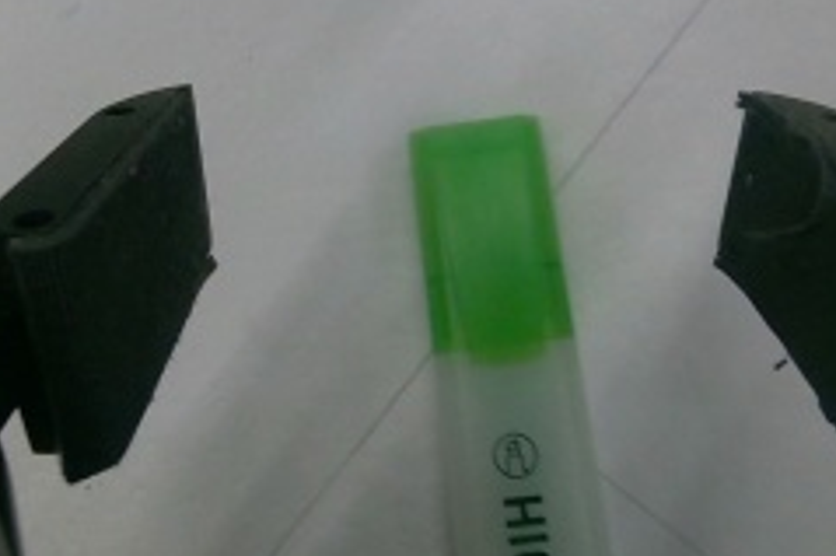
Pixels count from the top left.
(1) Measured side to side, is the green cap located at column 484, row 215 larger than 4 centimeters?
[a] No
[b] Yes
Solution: a
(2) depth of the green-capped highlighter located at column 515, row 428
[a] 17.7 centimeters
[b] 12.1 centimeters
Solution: b
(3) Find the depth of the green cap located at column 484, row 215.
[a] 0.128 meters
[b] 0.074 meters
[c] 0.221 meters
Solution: a
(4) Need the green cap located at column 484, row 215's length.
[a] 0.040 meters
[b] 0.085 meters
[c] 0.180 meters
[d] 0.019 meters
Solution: a
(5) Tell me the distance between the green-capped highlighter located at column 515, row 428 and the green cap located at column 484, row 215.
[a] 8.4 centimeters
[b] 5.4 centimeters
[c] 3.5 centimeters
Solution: c
